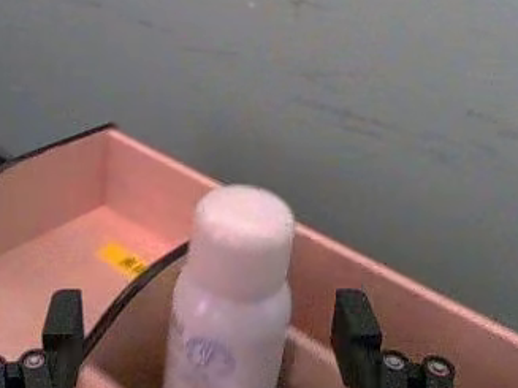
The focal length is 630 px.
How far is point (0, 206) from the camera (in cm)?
34.0
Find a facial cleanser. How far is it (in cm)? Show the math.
Pixel: (228, 322)
Edges: (172, 304), (290, 319)
Span in the image = √((290 - 172)² + (319 - 304)²) = 119 px
True span ≈ 4.3 cm
Distance from the camera = focal length · true span / span in the image = 630 · 4.3 / 119 = 22.8 cm
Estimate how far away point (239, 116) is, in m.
0.424
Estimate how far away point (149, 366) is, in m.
0.298
